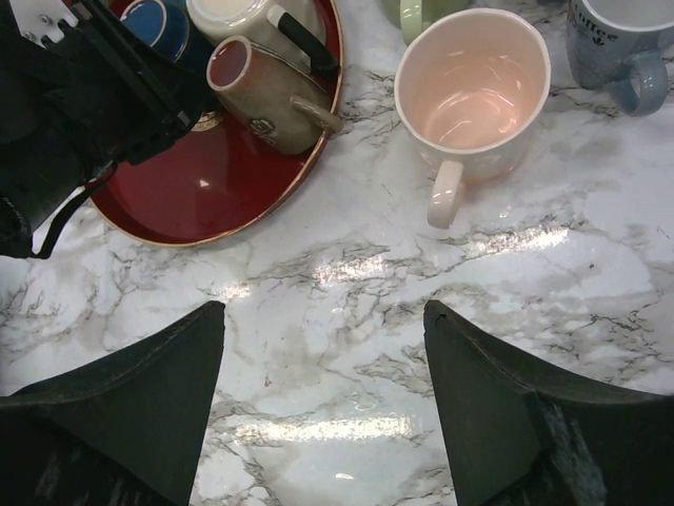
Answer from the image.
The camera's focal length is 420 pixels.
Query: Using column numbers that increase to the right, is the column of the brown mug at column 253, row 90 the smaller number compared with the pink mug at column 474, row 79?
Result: Yes
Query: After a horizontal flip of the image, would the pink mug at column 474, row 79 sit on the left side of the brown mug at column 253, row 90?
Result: Yes
